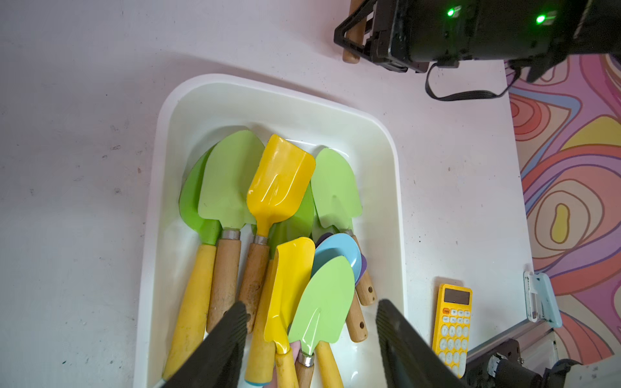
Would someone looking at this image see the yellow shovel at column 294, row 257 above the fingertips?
yes
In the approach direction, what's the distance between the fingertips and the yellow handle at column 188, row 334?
4.5 centimetres
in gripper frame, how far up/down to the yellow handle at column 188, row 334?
down: 8.8 centimetres
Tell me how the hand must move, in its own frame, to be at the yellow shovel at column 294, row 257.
left: 1.7 centimetres, down: 6.5 centimetres, forward: 10.2 centimetres
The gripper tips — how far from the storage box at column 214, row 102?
18.7 centimetres
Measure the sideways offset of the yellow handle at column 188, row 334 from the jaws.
left: 9.9 centimetres
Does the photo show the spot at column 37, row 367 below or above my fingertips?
below
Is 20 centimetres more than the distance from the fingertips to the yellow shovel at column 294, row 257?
yes
